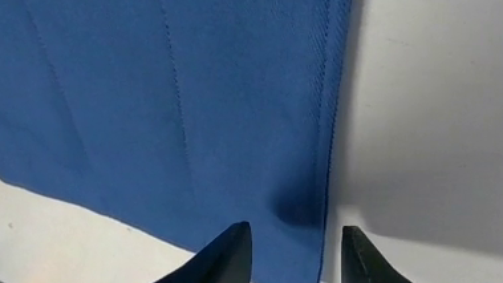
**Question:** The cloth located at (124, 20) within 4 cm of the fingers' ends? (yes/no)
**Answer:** No.

